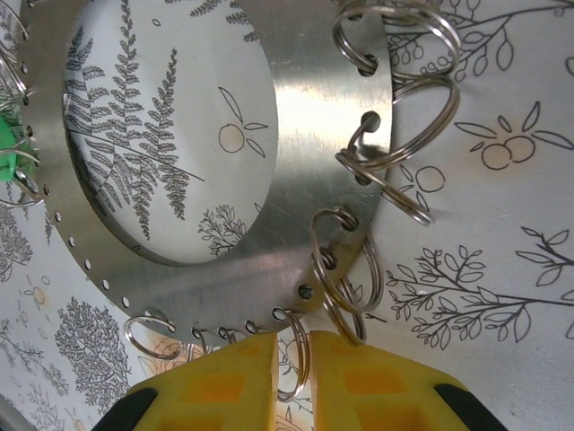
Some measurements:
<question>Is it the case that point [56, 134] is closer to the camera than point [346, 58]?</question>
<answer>Nope</answer>
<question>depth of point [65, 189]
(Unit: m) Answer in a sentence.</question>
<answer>Point [65, 189] appears at a camera distance of 0.134 m.</answer>
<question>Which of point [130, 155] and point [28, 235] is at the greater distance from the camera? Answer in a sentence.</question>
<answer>In terms of distance to the camera, between point [130, 155] and point [28, 235] the larger belongs to point [28, 235].</answer>
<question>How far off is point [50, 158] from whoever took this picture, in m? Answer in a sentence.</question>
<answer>Along the camera's viewing axis, point [50, 158] is 0.135 m out.</answer>
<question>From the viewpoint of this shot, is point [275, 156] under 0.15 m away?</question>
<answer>Yep</answer>
